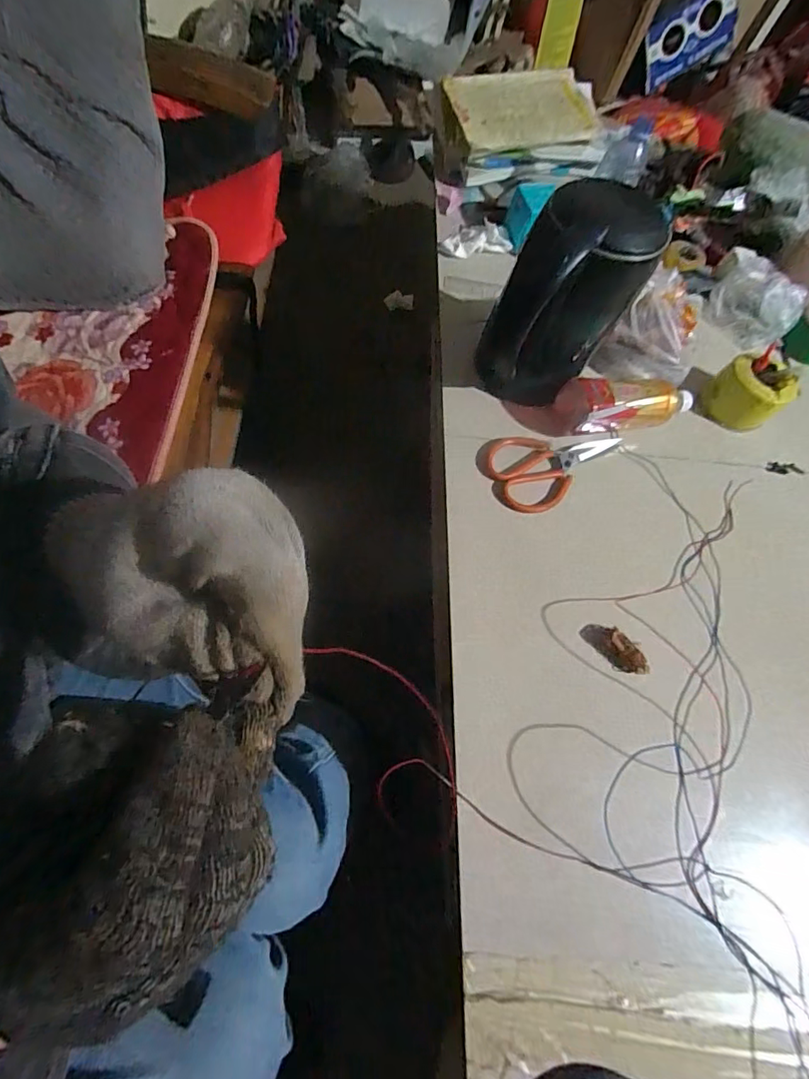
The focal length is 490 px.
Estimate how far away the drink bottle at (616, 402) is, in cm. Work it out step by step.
Edge pixels: (555, 405), (692, 401)
Real span ≈ 18.3 cm
Span in the image = √((692 − 555)² + (405 − 401)²) = 137 px
Depth = focal length × real span / span in the image = 490 × 18.3 / 137 = 65.5 cm
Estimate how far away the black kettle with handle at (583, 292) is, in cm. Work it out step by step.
Edge pixels: (629, 185), (503, 403)
Real span ≈ 31.9 cm
Span in the image = √((629 − 503)² + (403 − 185)²) = 252 px
Depth = focal length × real span / span in the image = 490 × 31.9 / 252 = 62.0 cm
